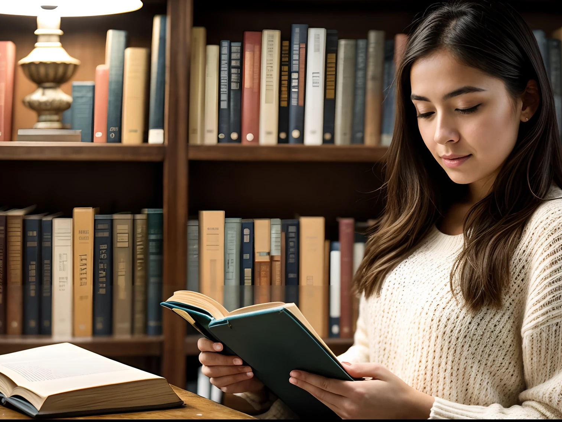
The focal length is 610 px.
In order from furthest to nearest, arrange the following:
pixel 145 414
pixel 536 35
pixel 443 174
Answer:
pixel 536 35
pixel 443 174
pixel 145 414

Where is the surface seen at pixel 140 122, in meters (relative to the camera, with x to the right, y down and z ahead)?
(-0.34, -0.22, 1.49)

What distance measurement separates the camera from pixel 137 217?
1.52 metres

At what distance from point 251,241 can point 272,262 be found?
0.08m

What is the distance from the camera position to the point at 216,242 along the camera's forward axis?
152 centimetres

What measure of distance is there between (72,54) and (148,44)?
0.21 meters

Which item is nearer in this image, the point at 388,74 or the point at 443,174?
the point at 443,174

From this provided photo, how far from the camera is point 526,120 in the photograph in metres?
0.98

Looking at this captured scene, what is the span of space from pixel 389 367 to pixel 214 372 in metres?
0.31

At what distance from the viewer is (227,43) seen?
1.48m

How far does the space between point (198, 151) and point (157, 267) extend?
311mm

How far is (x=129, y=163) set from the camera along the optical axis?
5.57ft

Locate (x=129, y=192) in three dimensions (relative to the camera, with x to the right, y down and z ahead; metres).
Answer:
(-0.42, -0.05, 1.70)

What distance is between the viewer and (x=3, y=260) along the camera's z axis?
4.90ft

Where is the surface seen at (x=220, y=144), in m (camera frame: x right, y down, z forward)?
(-0.15, -0.16, 1.47)

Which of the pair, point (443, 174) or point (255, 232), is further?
point (255, 232)

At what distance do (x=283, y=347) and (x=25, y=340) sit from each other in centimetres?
93

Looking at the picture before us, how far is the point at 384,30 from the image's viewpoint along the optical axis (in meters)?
1.69

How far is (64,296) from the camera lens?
1517mm

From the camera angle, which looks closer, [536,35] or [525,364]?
[525,364]

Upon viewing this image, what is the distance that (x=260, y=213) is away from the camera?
174 cm

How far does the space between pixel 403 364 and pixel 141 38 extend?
114 centimetres

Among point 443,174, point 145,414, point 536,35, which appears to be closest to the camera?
point 145,414
